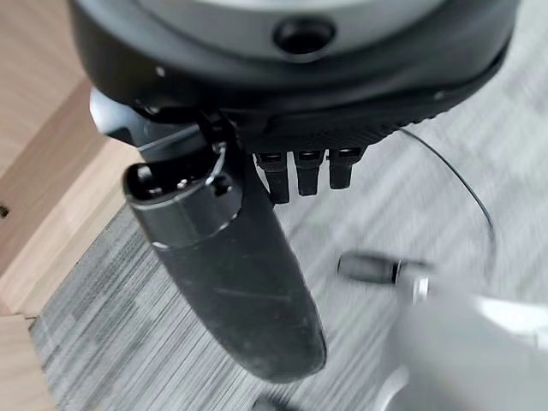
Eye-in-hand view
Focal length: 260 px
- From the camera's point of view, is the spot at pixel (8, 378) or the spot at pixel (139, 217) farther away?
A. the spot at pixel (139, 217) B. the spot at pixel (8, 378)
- B
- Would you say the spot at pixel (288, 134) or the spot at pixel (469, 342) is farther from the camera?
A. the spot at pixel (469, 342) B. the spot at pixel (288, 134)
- A
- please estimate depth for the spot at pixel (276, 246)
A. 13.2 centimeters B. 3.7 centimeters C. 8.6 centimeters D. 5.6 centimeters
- C
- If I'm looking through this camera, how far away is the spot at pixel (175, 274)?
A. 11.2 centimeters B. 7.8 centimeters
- B
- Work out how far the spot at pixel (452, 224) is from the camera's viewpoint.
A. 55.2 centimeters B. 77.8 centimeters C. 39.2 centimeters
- A
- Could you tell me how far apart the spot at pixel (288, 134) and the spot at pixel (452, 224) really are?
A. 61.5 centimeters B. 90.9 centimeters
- A
